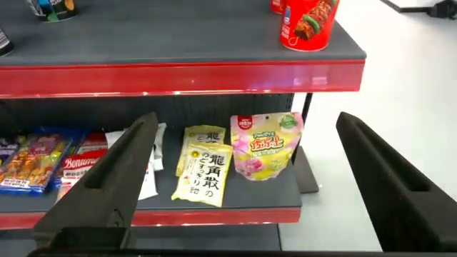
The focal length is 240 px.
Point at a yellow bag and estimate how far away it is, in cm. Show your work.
Location: (201, 188)
Edges: (183, 169), (225, 177)
Size in pixels = √((225 − 183)² + (177 − 169)²) = 43 px
True size ≈ 12.1 cm
Depth = focal length × true size / size in pixels = 240 × 12.1 / 43 = 67.5 cm
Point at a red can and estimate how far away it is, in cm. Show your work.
Location: (308, 15)
Edges: (281, 25), (332, 25)
Size in pixels = 332 − 281 = 51 px
True size ≈ 6.2 cm
Depth = focal length × true size / size in pixels = 240 × 6.2 / 51 = 29.2 cm
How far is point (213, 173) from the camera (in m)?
0.667
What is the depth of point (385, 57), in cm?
212.6
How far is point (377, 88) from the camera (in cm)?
182.9
